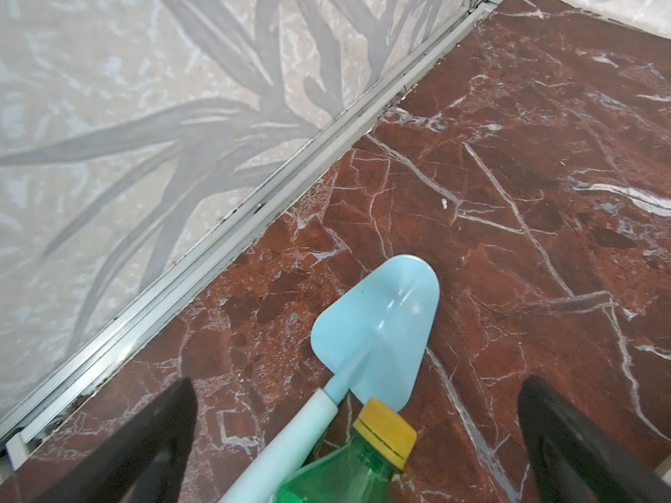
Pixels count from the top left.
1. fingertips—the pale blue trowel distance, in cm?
12
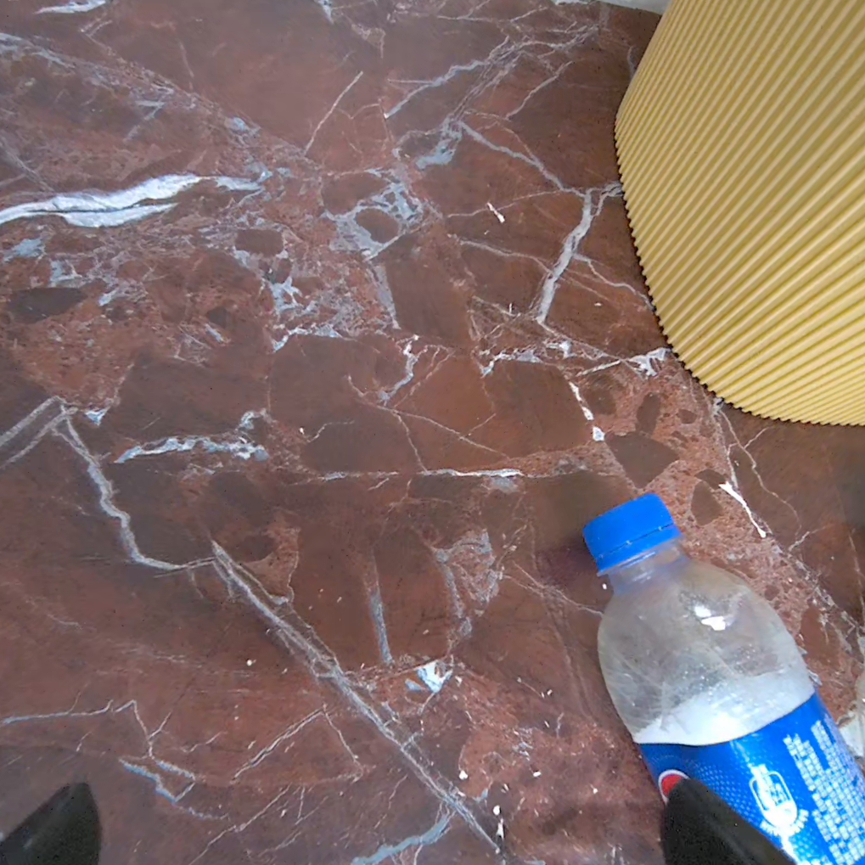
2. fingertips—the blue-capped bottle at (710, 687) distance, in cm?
13
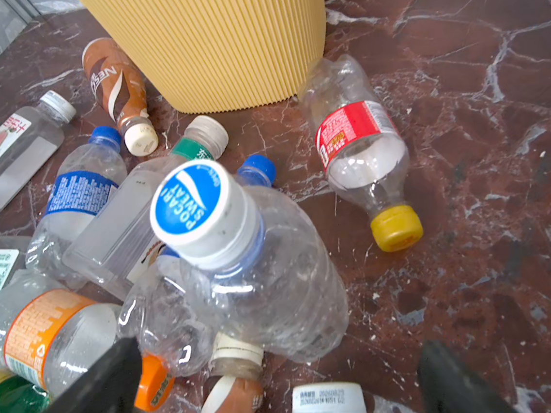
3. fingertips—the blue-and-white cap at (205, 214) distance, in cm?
4
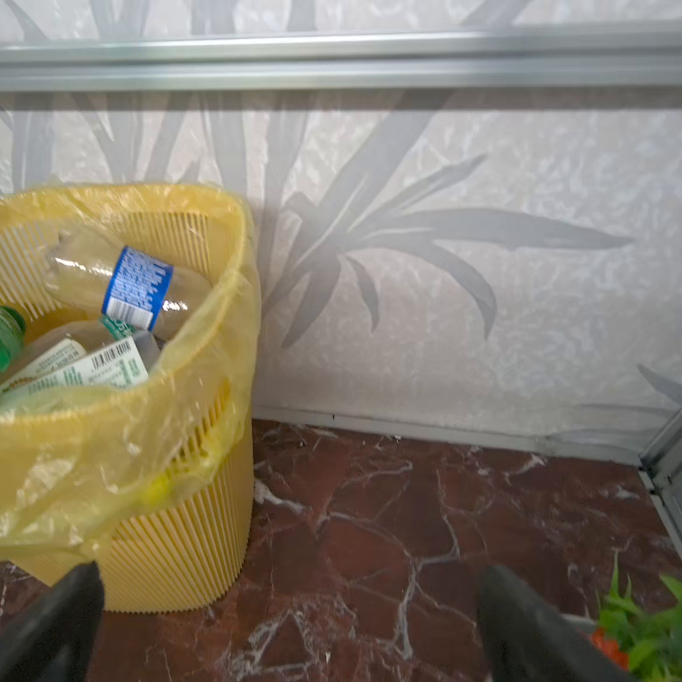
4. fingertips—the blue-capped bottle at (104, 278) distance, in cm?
27
